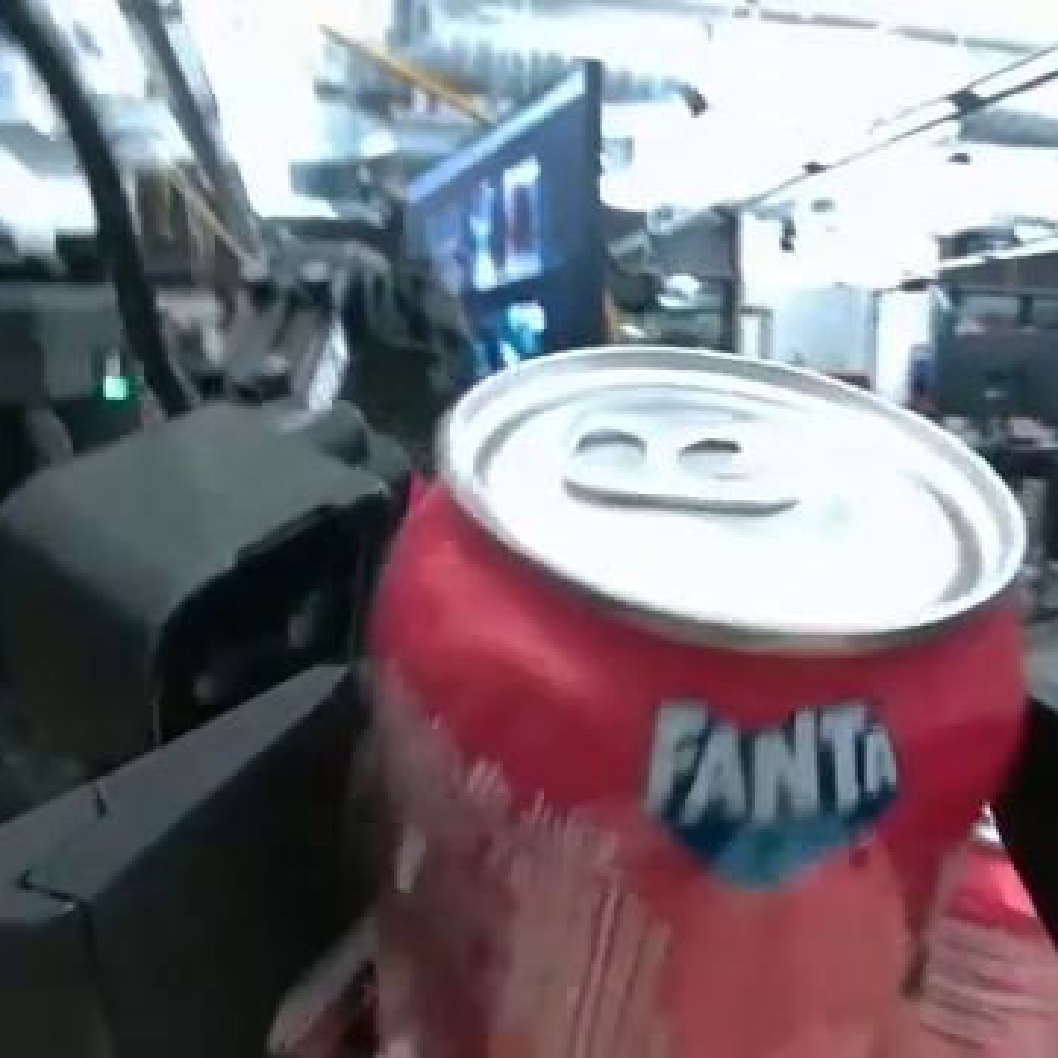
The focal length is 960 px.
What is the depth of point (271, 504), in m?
0.139
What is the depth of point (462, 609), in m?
0.077
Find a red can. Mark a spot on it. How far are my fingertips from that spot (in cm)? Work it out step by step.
Where the fingertips would meet: at (677, 693), depth ≈ 10.9 cm
Red can: at (697, 630), depth ≈ 7.3 cm
Ahead = object depth − fingertip depth = 7.3 − 10.9 = -3.6 cm
Right of the fingertips ≈ -0.2 cm
Down from the fingertips ≈ -1.1 cm
Total distance = √(ahead² + right² + down²) = √((-3.6)² + (-0.2)² + (-1.1)²) = 3.8 cm
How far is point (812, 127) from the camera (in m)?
4.276
